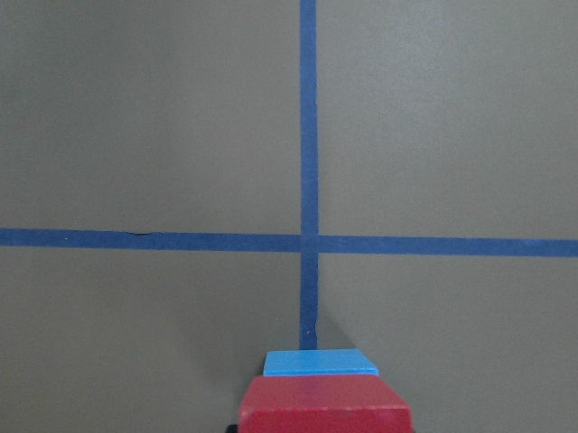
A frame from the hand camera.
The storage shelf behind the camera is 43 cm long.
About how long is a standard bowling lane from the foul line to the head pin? About 18 metres (60 feet)
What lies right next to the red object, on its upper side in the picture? A bright blue object
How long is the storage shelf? The storage shelf is 43 cm long.
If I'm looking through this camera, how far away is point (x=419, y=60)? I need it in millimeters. 250
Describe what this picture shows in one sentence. A grey surface is divided by crossing dark blue lines, with a red block-like object and a bright blue one close together at the bottom edge.
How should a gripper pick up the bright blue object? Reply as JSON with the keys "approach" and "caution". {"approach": "Line the jaws up with opposite sides and close them gently", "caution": "Avoid knocking the red object beside it"}
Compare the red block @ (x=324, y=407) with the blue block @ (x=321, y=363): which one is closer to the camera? red block
